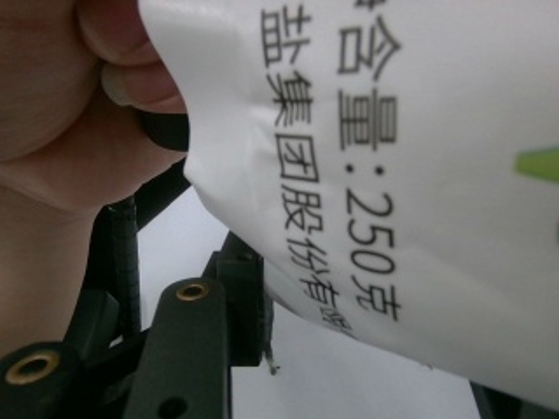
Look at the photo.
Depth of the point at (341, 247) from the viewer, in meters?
0.060 meters
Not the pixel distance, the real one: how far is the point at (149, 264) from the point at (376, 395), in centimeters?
25.8 centimeters
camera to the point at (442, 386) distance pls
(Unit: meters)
0.155 meters
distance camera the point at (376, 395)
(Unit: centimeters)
16.8 centimeters
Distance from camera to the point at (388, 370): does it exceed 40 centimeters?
Nope
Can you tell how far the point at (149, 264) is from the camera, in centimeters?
36.4 centimeters
